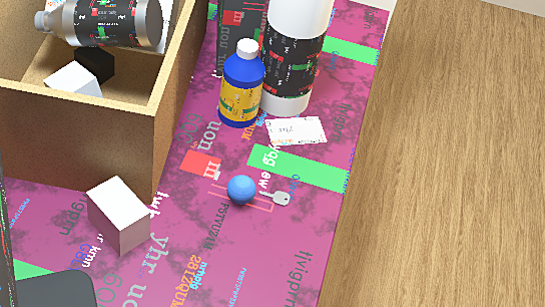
what is distance of the bottle at (241, 85) to the camera
[1] 19.0in
[2] 38.4in
2
the depth at the block at (118, 215)?
[1] 61.9in
[2] 33.0in
2
how far away is point (30, 49) from the camera in this shot
[1] 41.3in
[2] 22.5in
1
Which is closest to the camera between point (515, 83) and point (269, 68)?
[1] point (515, 83)
[2] point (269, 68)
2
